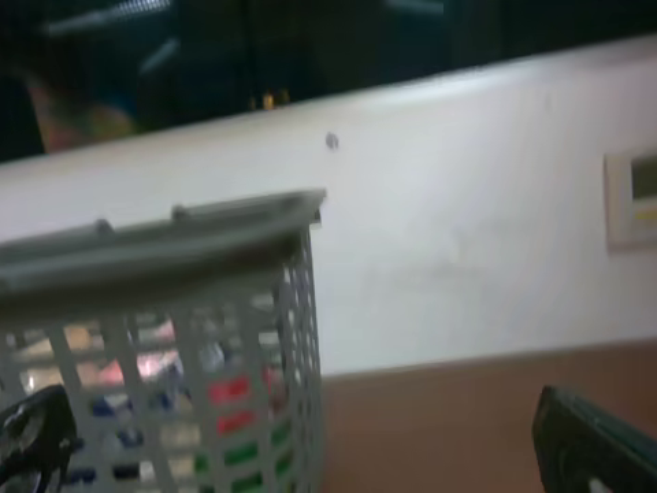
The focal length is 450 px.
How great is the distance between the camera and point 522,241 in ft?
2.007

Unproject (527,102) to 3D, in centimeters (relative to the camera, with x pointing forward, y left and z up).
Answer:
(58.2, -25.6, 18.6)

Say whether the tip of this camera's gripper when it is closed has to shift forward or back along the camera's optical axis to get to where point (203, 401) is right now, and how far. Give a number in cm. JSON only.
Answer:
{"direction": "forward", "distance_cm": 15.8}

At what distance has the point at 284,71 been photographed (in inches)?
24.57

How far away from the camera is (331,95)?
62.5 cm

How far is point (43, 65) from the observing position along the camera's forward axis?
0.635 m

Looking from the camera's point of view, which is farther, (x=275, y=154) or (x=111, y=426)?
(x=275, y=154)

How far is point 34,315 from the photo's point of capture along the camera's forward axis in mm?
234

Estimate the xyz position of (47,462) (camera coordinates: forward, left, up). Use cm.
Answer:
(8.2, 5.4, -4.1)

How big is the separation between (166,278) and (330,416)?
39.3 cm

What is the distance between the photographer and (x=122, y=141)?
62.7 centimetres

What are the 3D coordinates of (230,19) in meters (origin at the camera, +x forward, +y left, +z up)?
(0.616, 0.138, 0.319)

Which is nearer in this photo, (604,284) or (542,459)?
(542,459)

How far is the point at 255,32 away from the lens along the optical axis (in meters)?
0.617

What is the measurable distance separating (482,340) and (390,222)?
0.215 m

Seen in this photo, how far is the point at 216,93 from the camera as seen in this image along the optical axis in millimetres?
633

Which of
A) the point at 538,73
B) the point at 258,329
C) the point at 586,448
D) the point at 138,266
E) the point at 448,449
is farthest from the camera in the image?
the point at 538,73

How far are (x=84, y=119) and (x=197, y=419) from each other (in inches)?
22.30

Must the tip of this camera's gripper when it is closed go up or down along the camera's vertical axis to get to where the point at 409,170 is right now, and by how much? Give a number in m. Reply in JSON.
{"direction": "up", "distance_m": 0.137}

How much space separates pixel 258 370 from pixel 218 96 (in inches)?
19.17

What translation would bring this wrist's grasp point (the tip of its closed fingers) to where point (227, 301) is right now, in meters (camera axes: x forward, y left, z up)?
(0.145, 0.050, 0.004)

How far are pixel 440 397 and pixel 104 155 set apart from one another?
0.563m

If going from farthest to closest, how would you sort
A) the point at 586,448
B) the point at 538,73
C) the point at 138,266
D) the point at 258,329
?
the point at 538,73 > the point at 258,329 > the point at 138,266 > the point at 586,448

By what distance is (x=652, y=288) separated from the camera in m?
0.617

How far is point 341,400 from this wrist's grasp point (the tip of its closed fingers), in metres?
0.523

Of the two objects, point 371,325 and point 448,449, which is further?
point 371,325

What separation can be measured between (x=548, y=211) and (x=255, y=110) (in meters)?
0.425
